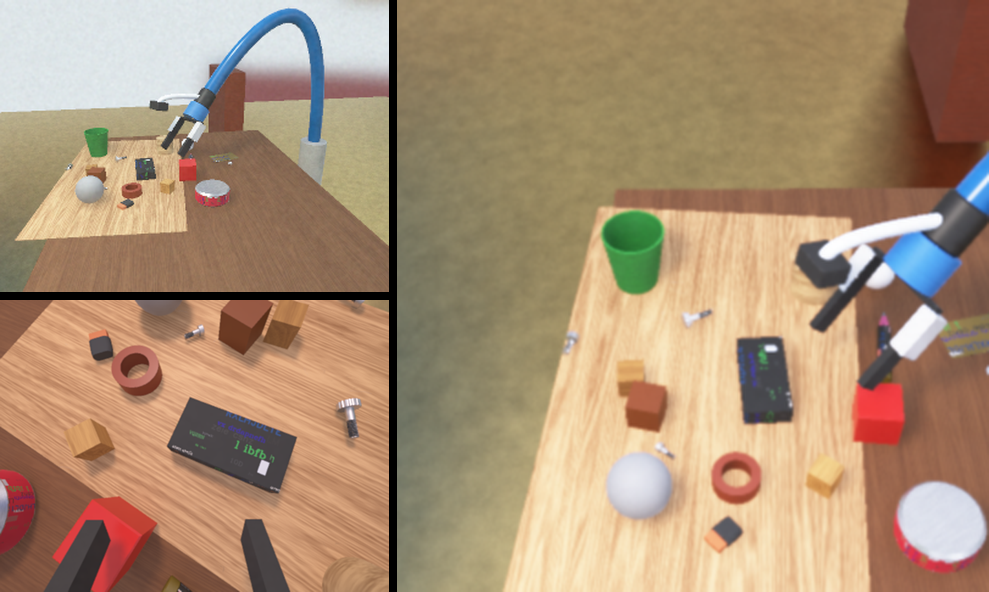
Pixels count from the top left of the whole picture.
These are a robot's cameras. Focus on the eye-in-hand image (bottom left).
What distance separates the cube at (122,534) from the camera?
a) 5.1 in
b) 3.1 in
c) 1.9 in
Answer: a)
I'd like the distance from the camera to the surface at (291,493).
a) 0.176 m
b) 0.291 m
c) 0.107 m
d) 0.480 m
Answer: a)
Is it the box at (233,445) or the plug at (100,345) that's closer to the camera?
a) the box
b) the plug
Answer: a)
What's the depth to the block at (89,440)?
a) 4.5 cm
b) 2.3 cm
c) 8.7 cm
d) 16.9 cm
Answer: d)
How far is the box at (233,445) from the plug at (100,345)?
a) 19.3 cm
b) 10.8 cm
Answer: a)
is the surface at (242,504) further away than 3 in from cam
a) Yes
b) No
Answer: a)
